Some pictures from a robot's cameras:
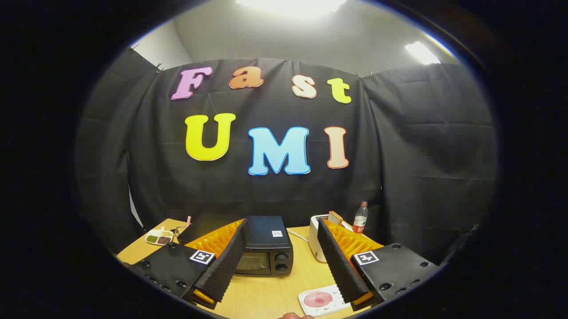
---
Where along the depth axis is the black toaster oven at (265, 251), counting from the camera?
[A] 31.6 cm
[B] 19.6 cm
A
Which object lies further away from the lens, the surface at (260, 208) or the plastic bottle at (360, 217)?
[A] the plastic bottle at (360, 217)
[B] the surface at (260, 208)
B
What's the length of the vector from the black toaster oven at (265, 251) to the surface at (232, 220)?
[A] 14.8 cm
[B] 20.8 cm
B
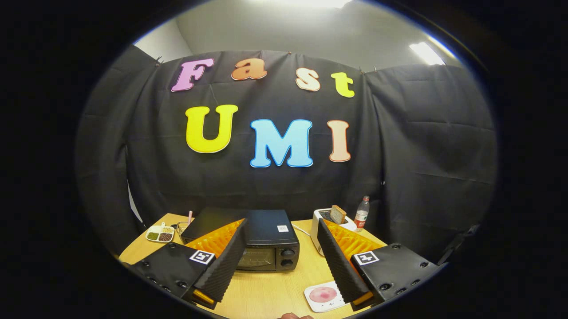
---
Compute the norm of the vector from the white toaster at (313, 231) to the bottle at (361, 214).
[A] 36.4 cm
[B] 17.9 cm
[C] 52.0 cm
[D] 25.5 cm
D
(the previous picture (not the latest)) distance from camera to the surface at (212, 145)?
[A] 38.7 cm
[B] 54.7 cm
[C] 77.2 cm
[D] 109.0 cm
C
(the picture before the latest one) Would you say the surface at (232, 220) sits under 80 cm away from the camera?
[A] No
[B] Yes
B
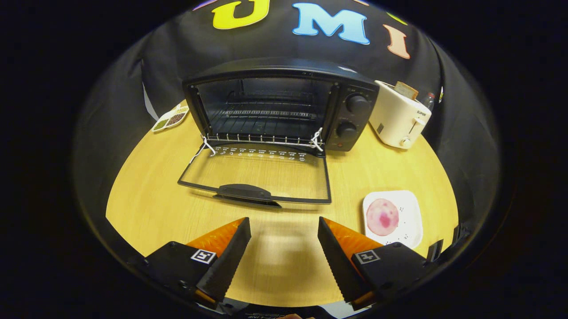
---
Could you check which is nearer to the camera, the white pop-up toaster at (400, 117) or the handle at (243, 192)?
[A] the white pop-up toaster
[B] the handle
B
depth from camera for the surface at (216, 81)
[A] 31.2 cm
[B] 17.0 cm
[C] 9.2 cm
B
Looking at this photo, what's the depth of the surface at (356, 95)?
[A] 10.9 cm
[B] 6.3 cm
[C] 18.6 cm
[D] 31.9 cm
C
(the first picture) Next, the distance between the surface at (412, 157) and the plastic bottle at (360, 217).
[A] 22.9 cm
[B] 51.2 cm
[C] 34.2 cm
B
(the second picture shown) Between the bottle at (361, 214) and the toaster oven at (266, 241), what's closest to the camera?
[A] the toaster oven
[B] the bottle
A
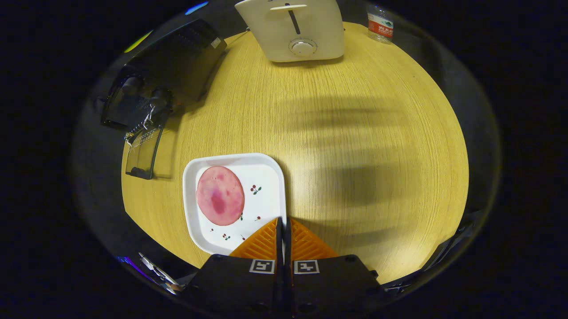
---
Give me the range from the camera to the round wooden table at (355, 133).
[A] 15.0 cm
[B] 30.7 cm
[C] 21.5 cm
A
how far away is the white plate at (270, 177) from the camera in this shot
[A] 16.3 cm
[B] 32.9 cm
A
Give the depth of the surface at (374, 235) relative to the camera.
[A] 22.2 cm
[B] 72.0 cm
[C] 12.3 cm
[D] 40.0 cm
C
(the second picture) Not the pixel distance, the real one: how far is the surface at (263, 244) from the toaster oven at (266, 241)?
1.3 cm
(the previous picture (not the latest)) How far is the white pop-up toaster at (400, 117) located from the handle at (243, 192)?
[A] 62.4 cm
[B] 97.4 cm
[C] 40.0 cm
C
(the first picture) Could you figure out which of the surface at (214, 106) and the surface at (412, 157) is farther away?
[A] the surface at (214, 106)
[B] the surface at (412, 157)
A
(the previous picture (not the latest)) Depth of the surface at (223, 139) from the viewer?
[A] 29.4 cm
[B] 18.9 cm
A
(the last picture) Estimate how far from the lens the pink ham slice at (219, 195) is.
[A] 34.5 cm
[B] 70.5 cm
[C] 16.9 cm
C
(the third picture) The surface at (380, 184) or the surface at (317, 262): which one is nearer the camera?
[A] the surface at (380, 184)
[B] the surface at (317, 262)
B
